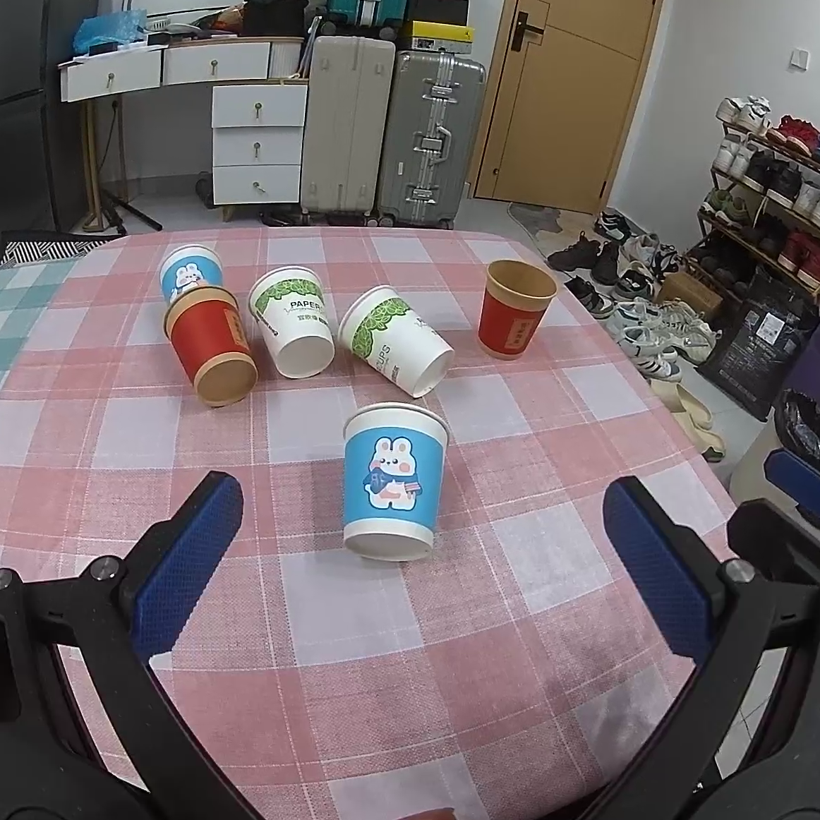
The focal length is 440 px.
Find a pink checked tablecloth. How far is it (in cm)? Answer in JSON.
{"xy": [363, 649], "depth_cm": 20.9}
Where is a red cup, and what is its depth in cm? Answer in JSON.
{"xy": [212, 346], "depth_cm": 30.8}
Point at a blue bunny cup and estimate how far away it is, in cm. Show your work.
Position in the image: (393, 481)
Edges: (343, 481), (441, 482)
Size in pixels = sqrt((441 - 343)^2 + (482 - 481)^2) = 98 px
Actual size: about 5.9 cm
Depth = focal length * actual size / size in pixels = 440 * 5.9 / 98 = 26.5 cm
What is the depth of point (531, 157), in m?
2.212
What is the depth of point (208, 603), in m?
0.209
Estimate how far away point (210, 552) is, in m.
0.089
